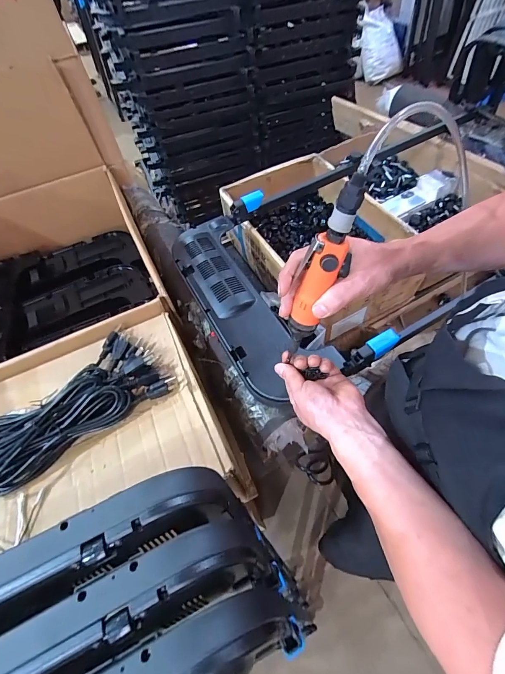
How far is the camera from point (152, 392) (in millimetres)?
567

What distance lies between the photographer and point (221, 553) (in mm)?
342

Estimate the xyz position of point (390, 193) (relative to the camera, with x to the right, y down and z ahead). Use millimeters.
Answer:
(464, -483, 1077)

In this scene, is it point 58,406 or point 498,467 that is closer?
point 498,467

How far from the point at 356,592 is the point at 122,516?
1.171 metres

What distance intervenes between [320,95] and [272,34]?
367 mm

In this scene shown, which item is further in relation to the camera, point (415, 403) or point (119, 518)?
point (415, 403)

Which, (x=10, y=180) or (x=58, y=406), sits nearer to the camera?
(x=58, y=406)

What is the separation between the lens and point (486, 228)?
38.4cm

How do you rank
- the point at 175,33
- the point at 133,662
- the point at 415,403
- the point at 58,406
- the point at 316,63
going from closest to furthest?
the point at 133,662
the point at 415,403
the point at 58,406
the point at 175,33
the point at 316,63

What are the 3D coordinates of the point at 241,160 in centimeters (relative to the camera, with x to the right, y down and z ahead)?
(-5.7, -89.8, 163.7)

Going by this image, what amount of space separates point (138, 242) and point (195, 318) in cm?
23.9

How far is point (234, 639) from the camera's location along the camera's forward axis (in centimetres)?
30.4

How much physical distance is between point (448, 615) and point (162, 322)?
55.9 centimetres

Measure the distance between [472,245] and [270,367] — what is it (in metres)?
0.349

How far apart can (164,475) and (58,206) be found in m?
0.954

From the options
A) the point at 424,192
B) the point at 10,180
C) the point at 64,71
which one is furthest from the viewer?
the point at 424,192

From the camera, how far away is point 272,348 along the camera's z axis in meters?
0.611

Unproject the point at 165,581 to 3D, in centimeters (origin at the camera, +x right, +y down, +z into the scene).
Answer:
(-8.1, 22.8, 32.5)

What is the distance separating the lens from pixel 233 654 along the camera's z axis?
302mm

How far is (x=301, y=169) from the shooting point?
1.000m

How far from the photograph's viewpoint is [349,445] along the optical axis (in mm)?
413

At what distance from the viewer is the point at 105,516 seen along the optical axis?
1.165ft
